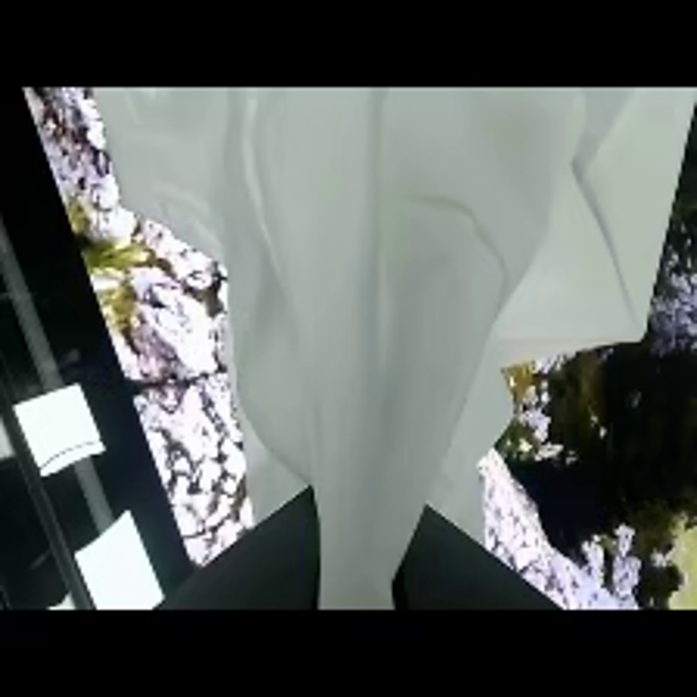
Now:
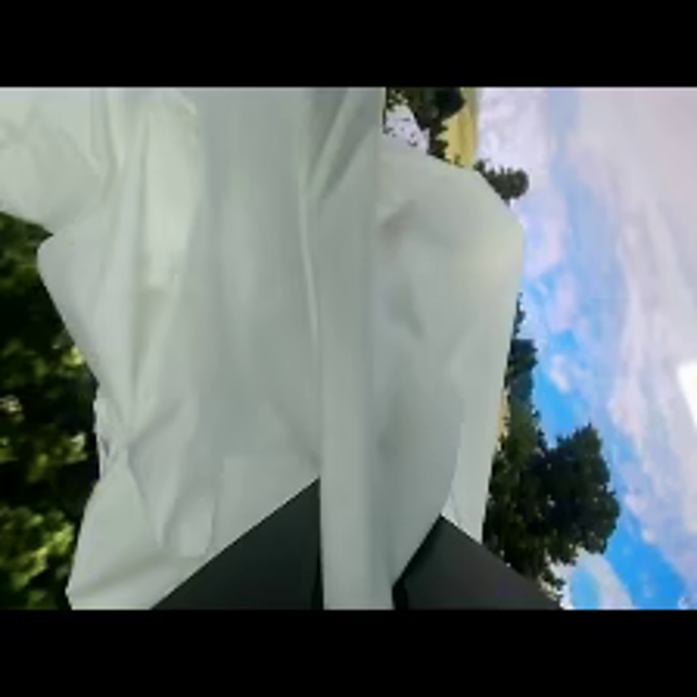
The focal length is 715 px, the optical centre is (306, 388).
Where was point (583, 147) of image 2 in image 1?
out of view
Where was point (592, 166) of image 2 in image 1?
out of view
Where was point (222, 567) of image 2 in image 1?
on the gripper
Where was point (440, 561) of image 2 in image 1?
on the gripper
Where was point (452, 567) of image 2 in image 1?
on the gripper
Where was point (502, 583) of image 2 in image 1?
on the gripper
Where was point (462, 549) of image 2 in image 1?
on the gripper
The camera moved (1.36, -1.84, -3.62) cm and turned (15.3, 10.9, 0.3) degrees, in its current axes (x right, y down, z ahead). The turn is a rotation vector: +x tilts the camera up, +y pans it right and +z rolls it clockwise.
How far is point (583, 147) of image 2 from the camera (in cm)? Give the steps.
In image 1: out of view, so can't triangulate
Depth by eye: about 52.3 cm
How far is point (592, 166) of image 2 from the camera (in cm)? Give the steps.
In image 1: out of view, so can't triangulate
Depth by eye: about 52.4 cm
